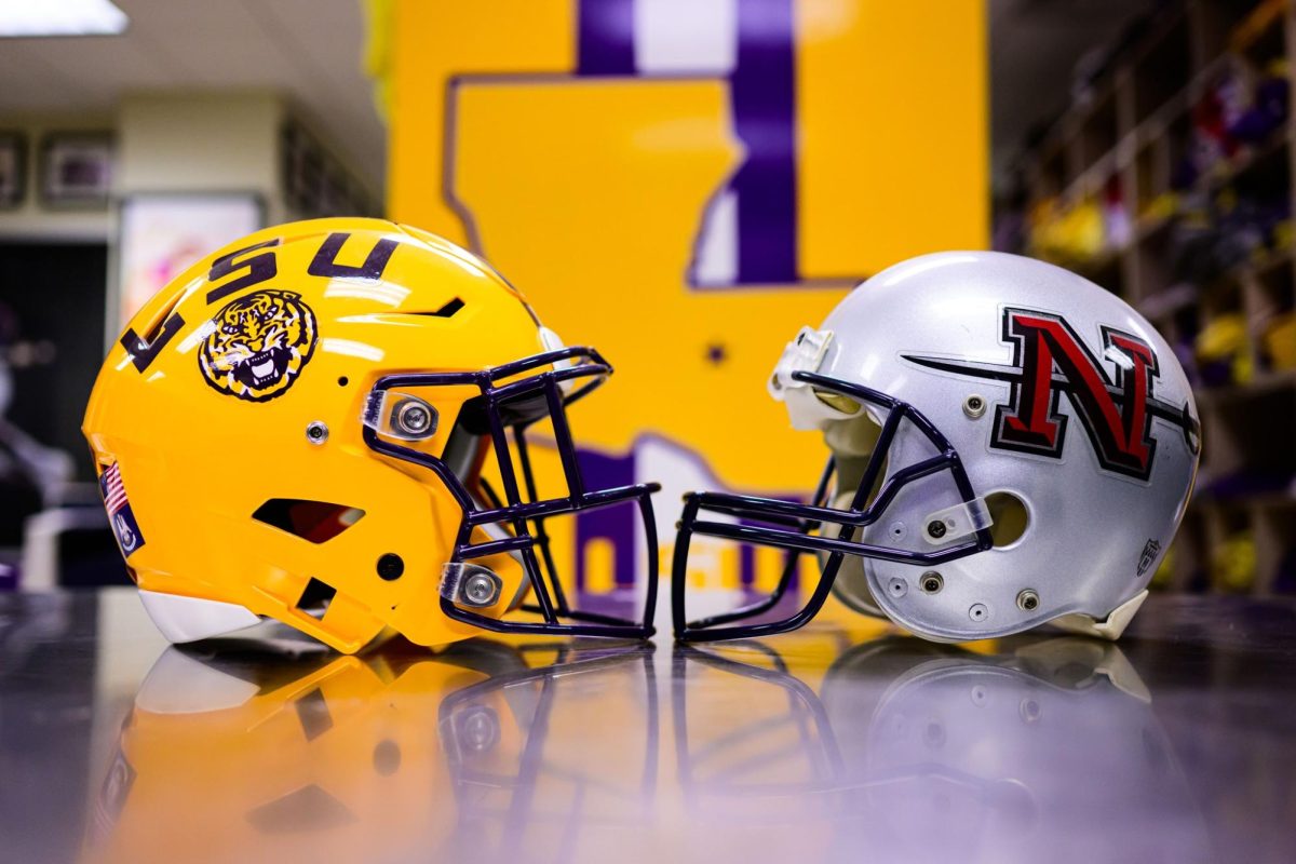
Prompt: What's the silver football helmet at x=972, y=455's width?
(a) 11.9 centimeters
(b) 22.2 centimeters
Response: (b) 22.2 centimeters

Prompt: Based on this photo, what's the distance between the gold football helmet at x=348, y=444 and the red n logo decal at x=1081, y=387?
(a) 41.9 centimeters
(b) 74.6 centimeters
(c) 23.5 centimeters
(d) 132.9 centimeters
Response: (a) 41.9 centimeters

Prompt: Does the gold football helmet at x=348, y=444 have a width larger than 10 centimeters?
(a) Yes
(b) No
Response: (a) Yes

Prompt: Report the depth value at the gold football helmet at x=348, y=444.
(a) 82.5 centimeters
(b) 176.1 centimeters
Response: (a) 82.5 centimeters

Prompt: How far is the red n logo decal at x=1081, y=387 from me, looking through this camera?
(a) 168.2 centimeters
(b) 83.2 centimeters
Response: (b) 83.2 centimeters

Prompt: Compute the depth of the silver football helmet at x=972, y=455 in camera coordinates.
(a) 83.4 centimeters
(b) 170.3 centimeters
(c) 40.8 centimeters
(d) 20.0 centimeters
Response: (a) 83.4 centimeters

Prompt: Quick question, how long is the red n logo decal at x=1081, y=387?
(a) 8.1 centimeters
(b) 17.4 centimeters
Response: (b) 17.4 centimeters

